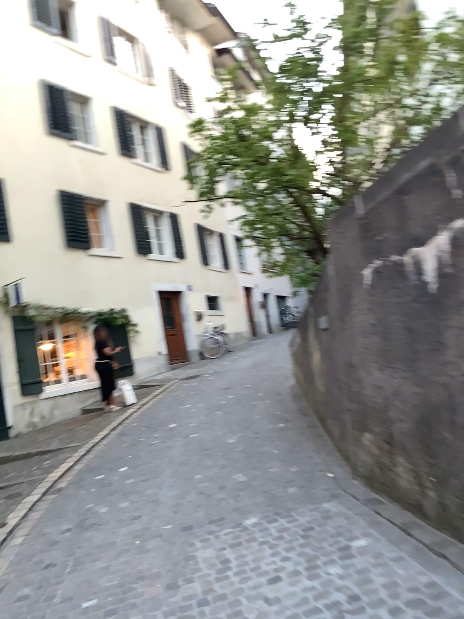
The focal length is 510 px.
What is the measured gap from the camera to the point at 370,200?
375 cm

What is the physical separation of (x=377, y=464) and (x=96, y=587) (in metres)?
2.05

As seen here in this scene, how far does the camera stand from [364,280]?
387cm

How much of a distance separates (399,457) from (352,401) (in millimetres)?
832

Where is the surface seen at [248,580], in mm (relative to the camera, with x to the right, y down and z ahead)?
(101, 1560, 2895)

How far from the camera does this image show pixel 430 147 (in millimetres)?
2934

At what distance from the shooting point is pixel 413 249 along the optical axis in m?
3.15

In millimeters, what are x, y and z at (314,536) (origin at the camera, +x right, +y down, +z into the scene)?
(530, 1489, 3277)

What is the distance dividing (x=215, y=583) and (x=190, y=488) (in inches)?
72.3

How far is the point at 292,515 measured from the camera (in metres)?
3.69

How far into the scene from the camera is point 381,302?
11.8ft

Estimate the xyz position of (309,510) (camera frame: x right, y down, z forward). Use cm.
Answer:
(57, 150, 372)

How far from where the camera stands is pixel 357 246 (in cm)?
394

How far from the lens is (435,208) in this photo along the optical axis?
289cm

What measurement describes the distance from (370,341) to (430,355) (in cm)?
81

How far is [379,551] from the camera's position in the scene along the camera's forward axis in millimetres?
2932
